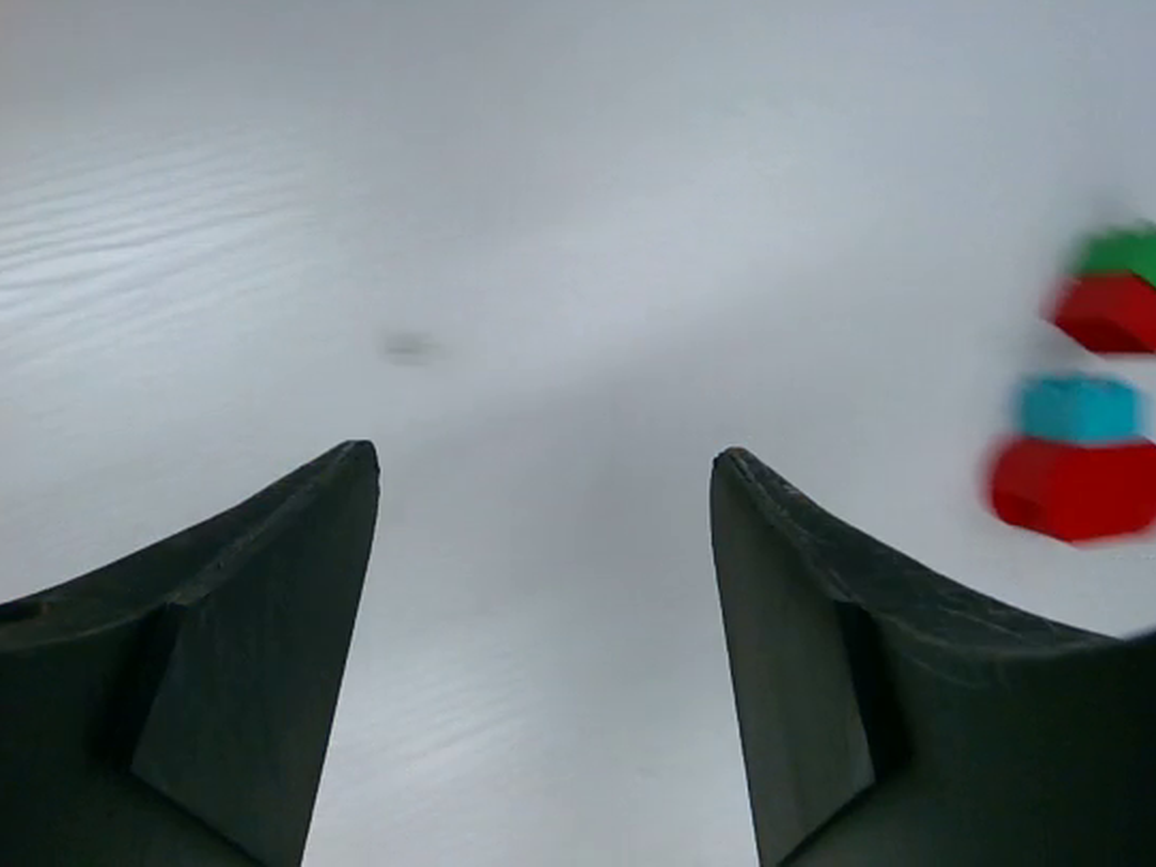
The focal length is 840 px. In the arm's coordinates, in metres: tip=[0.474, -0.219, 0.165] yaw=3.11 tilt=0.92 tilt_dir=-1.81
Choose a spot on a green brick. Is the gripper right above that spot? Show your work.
Green brick: pixel (1144, 253)
Spot straight below the gripper: (447, 421)
Offset right in the picture ≈ 0.266 m
Offset up in the picture ≈ 0.063 m
Picture right, in the arm's axes = (cos(yaw), sin(yaw)) = (cos(3.11), sin(3.11)) = (-1.000, 0.032)
Picture up, in the arm's axes = (-sin(yaw), cos(yaw)) = (-0.032, -1.000)
Move = offset right * picture right + offset up * picture up = 0.266 * (-1.000, 0.032) + 0.063 * (-0.032, -1.000) = (-0.268, -0.054) m
New position = tip + move = (0.474, -0.219) + (-0.268, -0.054) = (0.206, -0.273) m
Distance to move = sqrt((-0.268)^2 + (-0.054)^2) = 0.273 m
Lined up (within 0.02 m)? 0.273 >= 0.02, so no
